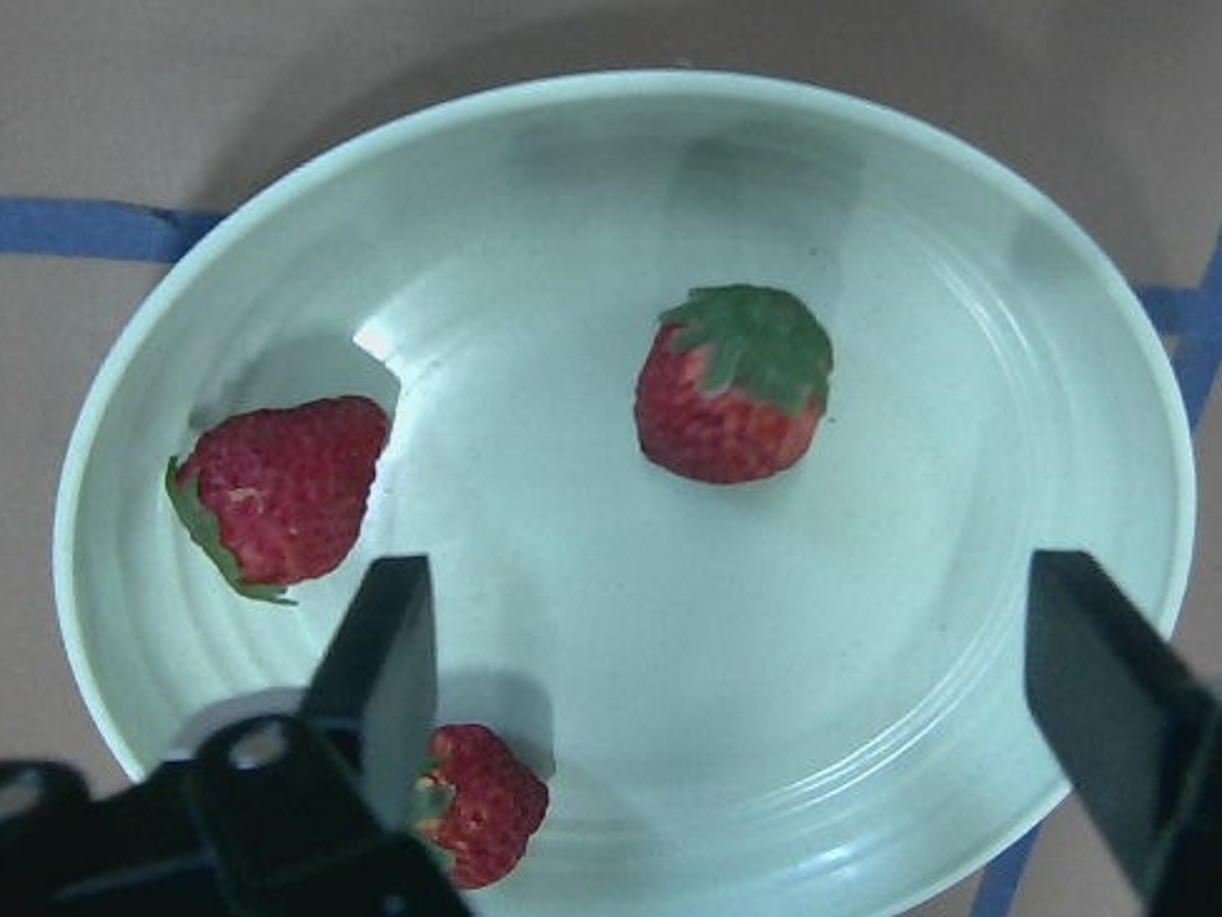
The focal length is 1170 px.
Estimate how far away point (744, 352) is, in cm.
19.6
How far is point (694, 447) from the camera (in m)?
0.201
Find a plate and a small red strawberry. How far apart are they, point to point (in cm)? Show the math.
Plate: at (762, 677), depth ≈ 24.0 cm
Small red strawberry: at (479, 797), depth ≈ 22.6 cm
Difference in the image plane ≈ 5.9 cm
Depth difference = 24.0 − 22.6 = 1.4 cm
Total distance = √(difference in the image plane² + depth difference²) = √(5.9² + 1.4²) = 6.1 cm
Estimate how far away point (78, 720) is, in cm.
24.2
